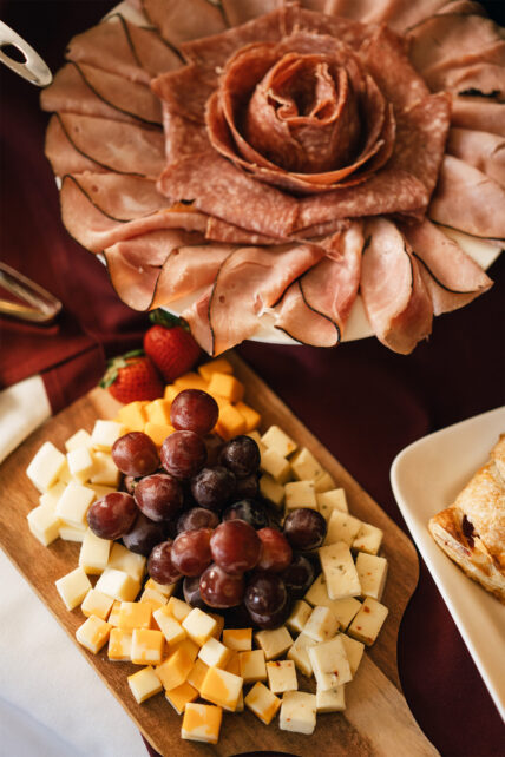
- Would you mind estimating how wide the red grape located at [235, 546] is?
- 1 inch
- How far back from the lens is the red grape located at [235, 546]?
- 17 inches
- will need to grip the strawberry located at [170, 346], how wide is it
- 1 inch
